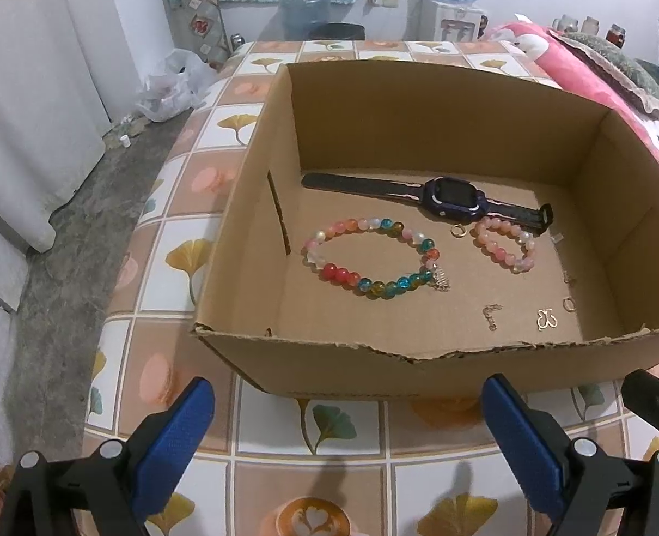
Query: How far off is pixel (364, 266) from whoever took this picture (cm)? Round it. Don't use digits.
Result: Twenty-five centimetres
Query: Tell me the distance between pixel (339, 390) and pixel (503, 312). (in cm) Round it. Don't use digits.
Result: Fourteen centimetres
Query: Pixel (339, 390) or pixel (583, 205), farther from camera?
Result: Pixel (583, 205)
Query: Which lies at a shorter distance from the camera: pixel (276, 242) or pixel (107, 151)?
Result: Pixel (276, 242)
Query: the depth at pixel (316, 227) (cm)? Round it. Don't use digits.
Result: Twenty-seven centimetres
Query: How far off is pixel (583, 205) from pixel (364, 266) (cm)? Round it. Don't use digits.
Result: Twenty-four centimetres
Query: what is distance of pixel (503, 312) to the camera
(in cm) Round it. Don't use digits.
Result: Twenty-two centimetres
